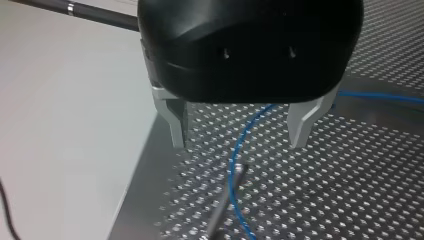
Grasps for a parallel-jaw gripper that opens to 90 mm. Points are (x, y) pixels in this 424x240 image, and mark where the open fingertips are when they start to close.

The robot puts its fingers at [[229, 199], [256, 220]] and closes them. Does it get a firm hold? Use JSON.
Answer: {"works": false, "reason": "finger_hits_object"}

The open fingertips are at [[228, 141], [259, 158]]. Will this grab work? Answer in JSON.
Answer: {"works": false, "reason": "misses"}

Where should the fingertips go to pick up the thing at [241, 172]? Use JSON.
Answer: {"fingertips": [[215, 177], [248, 199]]}

